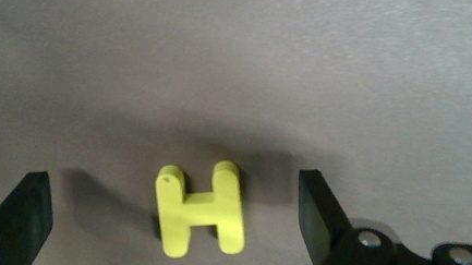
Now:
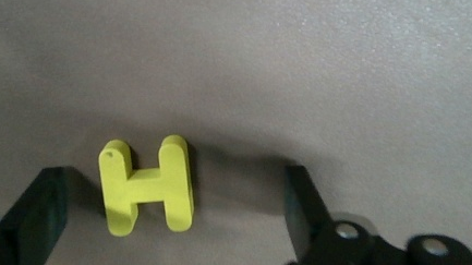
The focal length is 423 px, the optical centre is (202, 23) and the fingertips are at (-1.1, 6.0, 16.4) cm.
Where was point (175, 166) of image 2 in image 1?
[229, 191]
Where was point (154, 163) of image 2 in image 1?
[207, 187]
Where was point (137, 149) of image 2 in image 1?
[190, 174]
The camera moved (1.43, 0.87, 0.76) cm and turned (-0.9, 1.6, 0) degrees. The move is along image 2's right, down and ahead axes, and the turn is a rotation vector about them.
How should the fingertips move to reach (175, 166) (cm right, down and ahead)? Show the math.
Match in image 1: (229, 191)
Lens distortion: small
Without the rotation = (229, 191) rotated by (0.9, -1.6, 0) degrees = (217, 183)
Parallax in x = 217 - 175 = 42 px
Pixels from centre = 217 - 202 = 15 px
Depth = (focal length * move right - pixels from centre * move ahead) / parallax = (423 * 1.43 - 15 * 0.76) / 42 = (604.89 - 11.4) / 42 = 593.49 / 42 = 14.1 cm
Right of the camera = (x - centre x) * depth / focal length = (175 - 202) * 14.1 / 423 = -0.9 cm
Down from the camera = (y - centre y) * depth / focal length = (166 - 23) * 14.1 / 423 = 4.8 cm
Offset = (right, down, depth) - fingertips = (-0.9, 4.8, 14.1) - (-1.1, 6.0, 16.4) = (0.2, -1.2, -2.3) cm
Between the fingers? maybe
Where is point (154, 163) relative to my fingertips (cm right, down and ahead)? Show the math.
Match in image 1: (207, 187)
Lens distortion: small
Without the rotation = (207, 187) rotated by (0.9, -1.6, 0) degrees = (195, 179)
Parallax in x = 195 - 154 = 41 px
Pixels from centre = 195 - 202 = -7 px
Depth = (focal length * move right - pixels from centre * move ahead) / parallax = (423 * 1.43 - (-7) * 0.76) / 41 = (604.89 - (-5.32)) / 41 = 610.21 / 41 = 14.9 cm
Right of the camera = (x - centre x) * depth / focal length = (154 - 202) * 14.9 / 423 = -1.7 cm
Down from the camera = (y - centre y) * depth / focal length = (163 - 23) * 14.9 / 423 = 4.9 cm
Offset = (right, down, depth) - fingertips = (-1.7, 4.9, 14.9) - (-1.1, 6.0, 16.4) = (-0.6, -1.1, -1.5) cm
Between the fingers? maybe
